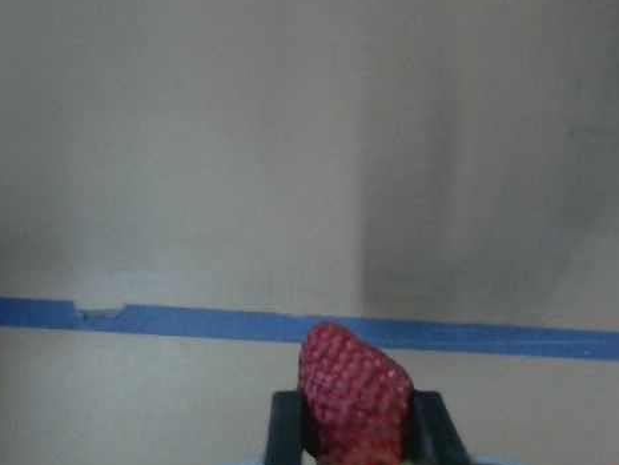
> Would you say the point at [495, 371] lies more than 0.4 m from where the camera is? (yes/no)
No.
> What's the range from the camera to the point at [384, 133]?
The camera sees the point at [384, 133] at a depth of 0.19 m.
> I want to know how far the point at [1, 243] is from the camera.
The distance between the camera and the point at [1, 243] comes out to 0.20 m.
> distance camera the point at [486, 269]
The distance from the camera to the point at [486, 269] is 0.20 m.
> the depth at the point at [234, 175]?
The point at [234, 175] lies at roughly 0.19 m from the camera.
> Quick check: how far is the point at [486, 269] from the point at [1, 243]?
The actual distance between the point at [486, 269] and the point at [1, 243] is close to 0.15 m.
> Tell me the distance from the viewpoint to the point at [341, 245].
The distance from the camera to the point at [341, 245] is 0.19 m.
